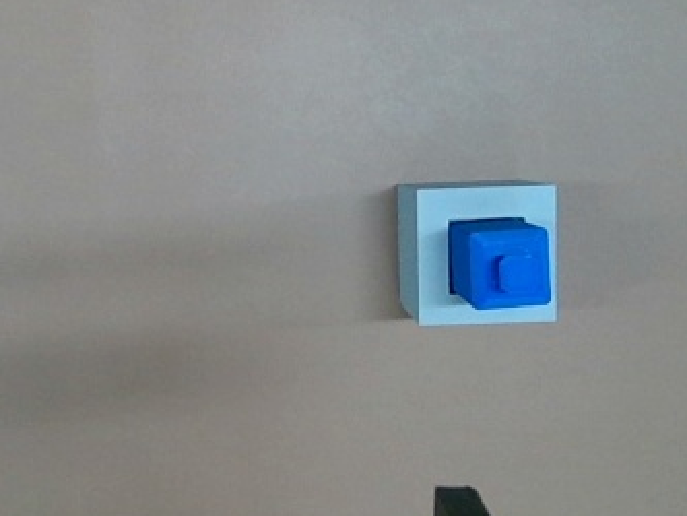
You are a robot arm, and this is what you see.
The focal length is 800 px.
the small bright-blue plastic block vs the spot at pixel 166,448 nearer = The small bright-blue plastic block.
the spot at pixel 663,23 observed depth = 60.2 cm.
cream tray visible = No.
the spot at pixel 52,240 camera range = 58.3 cm.
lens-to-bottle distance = No bottle in view.
